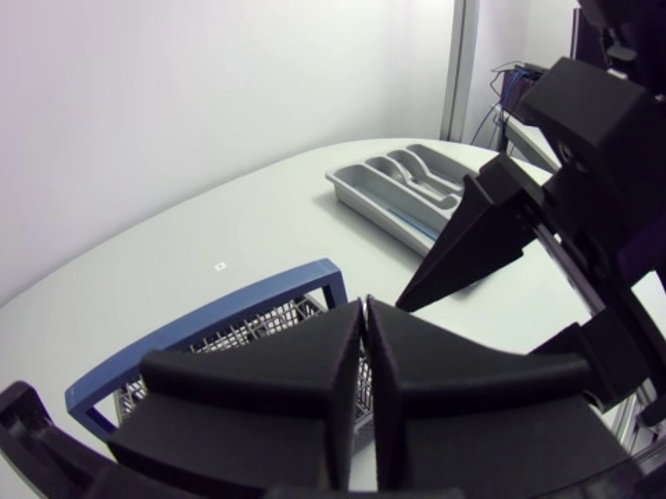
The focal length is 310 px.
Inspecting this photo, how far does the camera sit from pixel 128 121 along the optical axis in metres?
0.50

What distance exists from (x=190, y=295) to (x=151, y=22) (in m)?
0.52

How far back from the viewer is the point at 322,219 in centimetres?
59.5

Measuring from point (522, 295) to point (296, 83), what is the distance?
0.70 metres

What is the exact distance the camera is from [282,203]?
645 millimetres

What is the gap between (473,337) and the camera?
0.38 meters

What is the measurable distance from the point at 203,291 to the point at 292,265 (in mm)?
151

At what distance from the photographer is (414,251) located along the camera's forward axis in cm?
51.6

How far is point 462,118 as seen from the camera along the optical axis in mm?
846

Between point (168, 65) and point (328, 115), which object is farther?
point (328, 115)

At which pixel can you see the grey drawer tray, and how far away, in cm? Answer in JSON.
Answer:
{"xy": [398, 187], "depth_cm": 57.7}

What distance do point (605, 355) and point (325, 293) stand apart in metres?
0.17

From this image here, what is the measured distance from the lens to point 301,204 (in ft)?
2.10

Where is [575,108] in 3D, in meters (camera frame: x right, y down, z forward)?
(0.067, -0.038, 0.062)

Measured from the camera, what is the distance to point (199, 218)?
0.62 m

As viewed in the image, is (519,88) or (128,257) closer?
(128,257)

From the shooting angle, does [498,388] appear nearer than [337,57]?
Yes

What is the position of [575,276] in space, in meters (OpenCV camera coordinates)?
(0.094, 0.013, 0.097)
